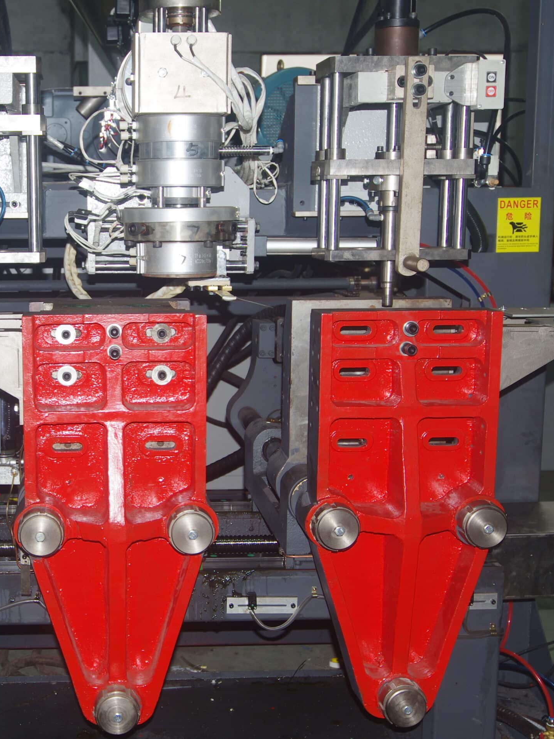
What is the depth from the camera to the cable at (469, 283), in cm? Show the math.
Opposite edges: (450, 265), (488, 307)
Real size across the view ~ 13.0 cm
Apparent size = sqrt((488 - 450)**2 + (307 - 265)**2) = 57 px
Focal length ~ 1110 px
Depth = focal length * real size / apparent size = 1110 * 13.0 / 57 = 253.2 cm
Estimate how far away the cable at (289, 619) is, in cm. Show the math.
Opposite edges: (248, 604), (318, 596)
Real size across the view ~ 14.9 cm
Apparent size = sqrt((318 - 248)**2 + (604 - 596)**2) = 70 px
Depth = focal length * real size / apparent size = 1110 * 14.9 / 70 = 236.3 cm
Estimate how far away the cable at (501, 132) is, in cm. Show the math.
Opposite edges: (521, 110), (512, 156)
Real size across the view ~ 11.3 cm
Apparent size = sqrt((521 - 512)**2 + (156 - 110)**2) = 47 px
Depth = focal length * real size / apparent size = 1110 * 11.3 / 47 = 266.9 cm
